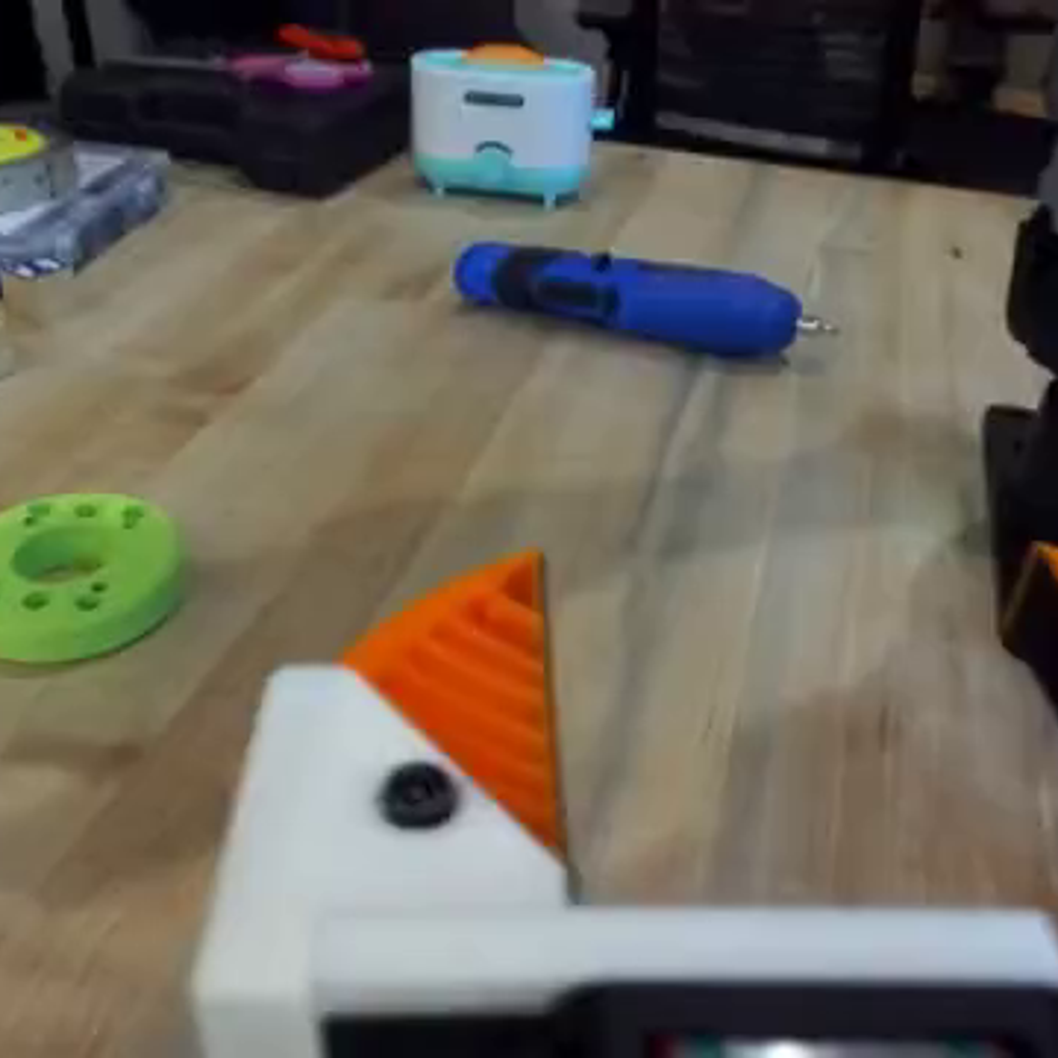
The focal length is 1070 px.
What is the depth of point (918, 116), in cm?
180.3
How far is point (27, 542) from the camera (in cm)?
42.5
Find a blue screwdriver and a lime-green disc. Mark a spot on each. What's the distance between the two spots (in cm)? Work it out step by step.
Blue screwdriver: pixel (709, 310), depth ≈ 59.4 cm
Lime-green disc: pixel (63, 574), depth ≈ 43.3 cm
Gap across the image ≈ 32.1 cm
Depth gap = 59.4 − 43.3 = 16.1 cm
Straight-line distance = √(gap across the image² + depth gap²) = √(32.1² + 16.1²) = 35.9 cm
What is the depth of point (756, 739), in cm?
38.4
